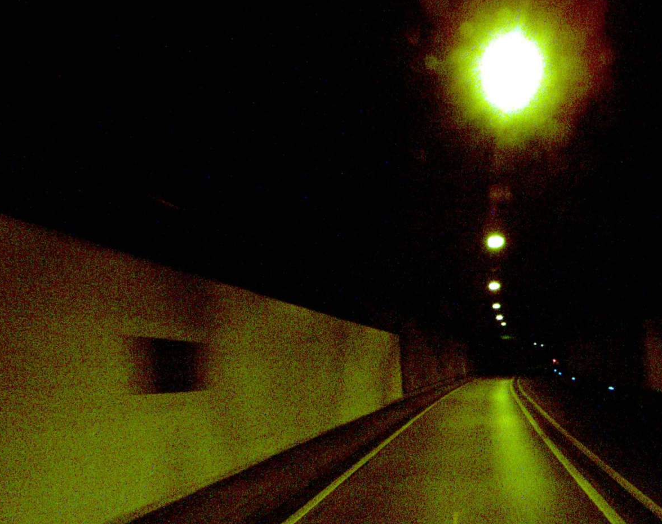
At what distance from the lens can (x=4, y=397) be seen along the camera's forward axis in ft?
14.3

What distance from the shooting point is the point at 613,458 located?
7.10m

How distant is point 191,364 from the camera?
21.7 feet

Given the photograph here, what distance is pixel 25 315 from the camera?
471 centimetres

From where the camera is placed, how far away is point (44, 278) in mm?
4964

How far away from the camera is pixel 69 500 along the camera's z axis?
4.64 meters

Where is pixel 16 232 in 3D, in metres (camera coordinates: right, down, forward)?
(-2.25, -0.14, 4.81)

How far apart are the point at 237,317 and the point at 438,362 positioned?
79.3 ft

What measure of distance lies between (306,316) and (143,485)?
5602mm

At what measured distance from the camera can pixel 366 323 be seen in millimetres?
15540

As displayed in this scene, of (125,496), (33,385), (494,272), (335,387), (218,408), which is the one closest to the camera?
(33,385)

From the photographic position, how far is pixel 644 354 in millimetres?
17115

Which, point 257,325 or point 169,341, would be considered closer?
point 169,341

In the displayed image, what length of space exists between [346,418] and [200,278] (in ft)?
21.5

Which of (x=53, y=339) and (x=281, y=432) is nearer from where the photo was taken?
(x=53, y=339)

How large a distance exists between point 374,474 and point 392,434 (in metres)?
4.30

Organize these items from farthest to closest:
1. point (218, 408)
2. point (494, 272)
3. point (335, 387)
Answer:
point (494, 272), point (335, 387), point (218, 408)

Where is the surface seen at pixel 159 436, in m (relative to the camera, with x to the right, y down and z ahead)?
(-1.73, 1.86, 5.85)

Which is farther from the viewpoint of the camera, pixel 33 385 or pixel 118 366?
pixel 118 366

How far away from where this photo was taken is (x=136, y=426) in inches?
219

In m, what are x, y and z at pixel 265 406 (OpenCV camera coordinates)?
(-0.97, 2.27, 8.34)

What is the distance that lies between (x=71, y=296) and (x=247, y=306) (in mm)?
3328

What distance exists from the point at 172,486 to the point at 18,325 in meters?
2.35
